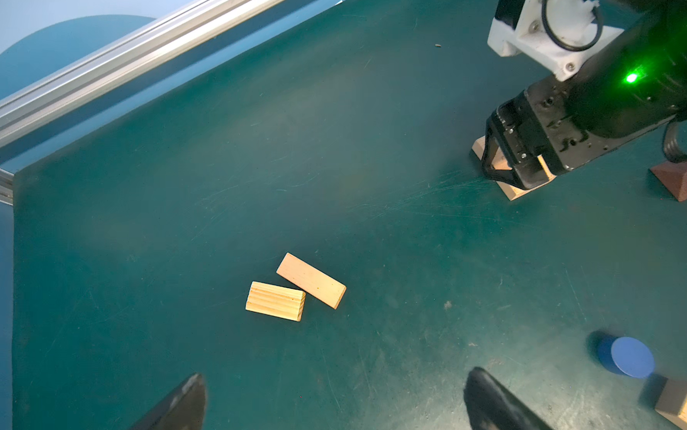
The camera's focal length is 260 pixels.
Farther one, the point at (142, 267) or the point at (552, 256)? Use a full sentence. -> Checking the point at (142, 267) against the point at (552, 256), the farther from the camera turns out to be the point at (142, 267).
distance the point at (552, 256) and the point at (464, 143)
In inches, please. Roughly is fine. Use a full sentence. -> The vector from the point at (552, 256) to the point at (464, 143) has a length of 6in.
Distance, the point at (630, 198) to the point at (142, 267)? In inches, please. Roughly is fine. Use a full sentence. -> distance from the point at (630, 198) to the point at (142, 267) is roughly 22in
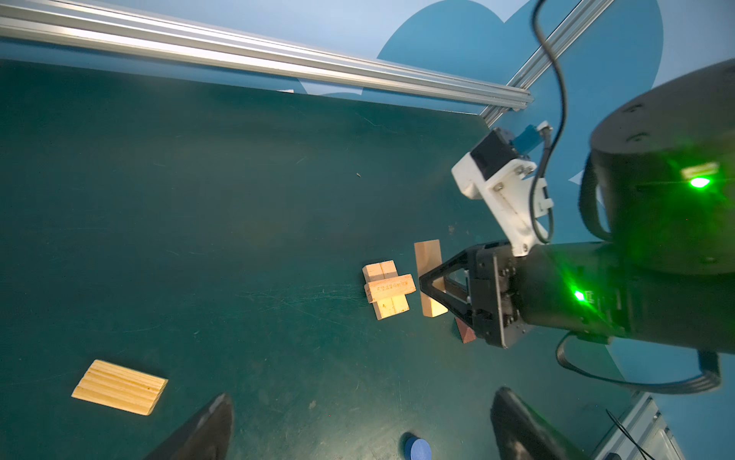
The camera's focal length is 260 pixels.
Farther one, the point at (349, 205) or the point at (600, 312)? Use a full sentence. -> Checking the point at (349, 205) against the point at (600, 312), the farther from the camera turns out to be the point at (349, 205).
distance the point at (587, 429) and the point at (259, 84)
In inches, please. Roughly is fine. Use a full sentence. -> The vector from the point at (587, 429) to the point at (259, 84) has a length of 32in.
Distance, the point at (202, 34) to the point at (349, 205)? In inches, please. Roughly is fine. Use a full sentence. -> distance from the point at (202, 34) to the point at (349, 205) is roughly 11in
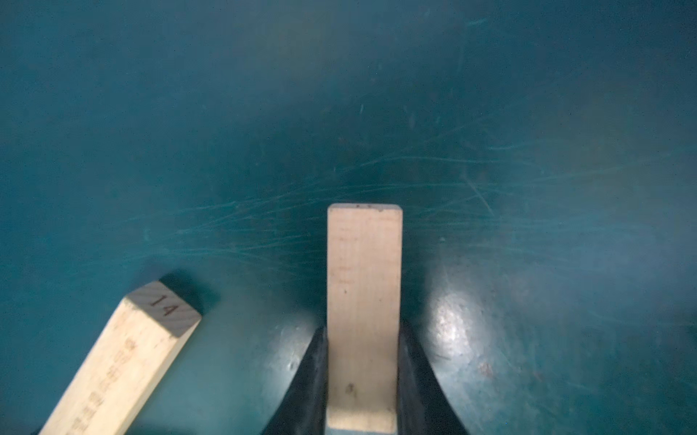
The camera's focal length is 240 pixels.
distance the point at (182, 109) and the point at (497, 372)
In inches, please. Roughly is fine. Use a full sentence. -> The vector from the point at (182, 109) to the point at (497, 372) has a length of 6in.
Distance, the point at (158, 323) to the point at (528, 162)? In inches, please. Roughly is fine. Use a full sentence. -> distance from the point at (158, 323) to the point at (528, 162) is roughly 6in
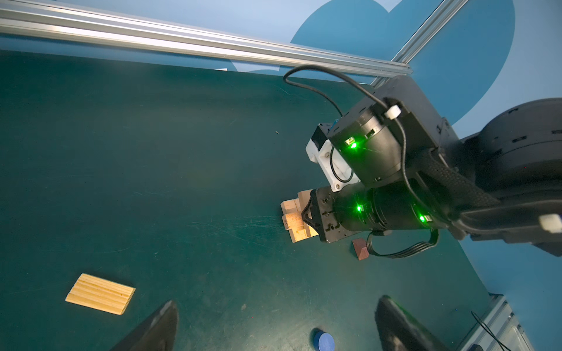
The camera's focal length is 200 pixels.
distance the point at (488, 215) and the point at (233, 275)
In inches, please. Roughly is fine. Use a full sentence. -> The vector from the point at (488, 215) to the point at (233, 275) has a length of 12in.
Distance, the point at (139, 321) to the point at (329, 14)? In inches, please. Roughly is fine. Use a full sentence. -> distance from the point at (139, 321) to the point at (329, 14) is roughly 25in
